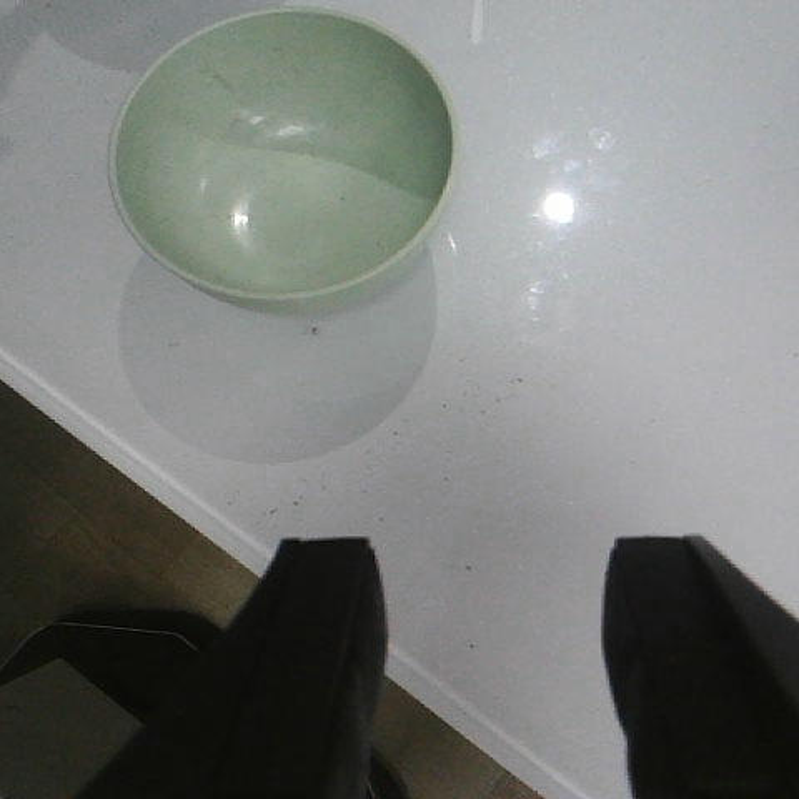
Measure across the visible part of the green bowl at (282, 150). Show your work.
True size ~ 12.9 cm
Edge pixels: (110, 153), (451, 153)
Size in pixels = 451 - 110 = 341 px
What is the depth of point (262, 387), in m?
0.349
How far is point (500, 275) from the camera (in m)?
0.372
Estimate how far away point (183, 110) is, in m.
0.343
